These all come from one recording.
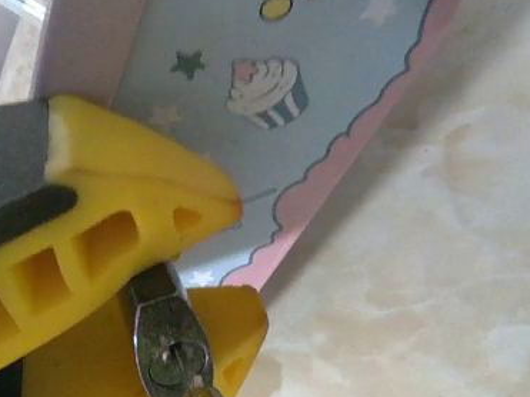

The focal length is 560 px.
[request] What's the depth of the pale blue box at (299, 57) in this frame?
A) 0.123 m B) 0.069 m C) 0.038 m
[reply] A
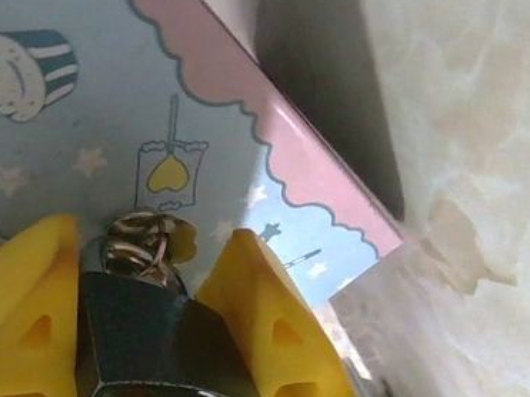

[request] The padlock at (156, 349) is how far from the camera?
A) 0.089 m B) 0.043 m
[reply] A
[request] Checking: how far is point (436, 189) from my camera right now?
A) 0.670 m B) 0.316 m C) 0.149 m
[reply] C
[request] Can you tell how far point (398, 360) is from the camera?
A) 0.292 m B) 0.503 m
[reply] A
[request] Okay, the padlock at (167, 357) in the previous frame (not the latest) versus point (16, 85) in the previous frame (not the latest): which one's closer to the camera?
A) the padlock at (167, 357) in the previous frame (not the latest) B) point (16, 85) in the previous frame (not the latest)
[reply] A
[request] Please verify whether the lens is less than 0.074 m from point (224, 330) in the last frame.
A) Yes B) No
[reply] B
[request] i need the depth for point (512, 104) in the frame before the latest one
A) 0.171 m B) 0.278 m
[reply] A
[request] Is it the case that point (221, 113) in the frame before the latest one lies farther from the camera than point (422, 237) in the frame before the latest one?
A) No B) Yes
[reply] A
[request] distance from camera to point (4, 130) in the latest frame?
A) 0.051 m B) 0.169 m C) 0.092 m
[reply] C
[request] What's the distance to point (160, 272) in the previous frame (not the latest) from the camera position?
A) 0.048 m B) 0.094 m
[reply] B
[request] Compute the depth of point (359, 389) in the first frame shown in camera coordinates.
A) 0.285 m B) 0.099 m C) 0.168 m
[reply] C
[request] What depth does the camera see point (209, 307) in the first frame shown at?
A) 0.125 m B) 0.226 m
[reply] A
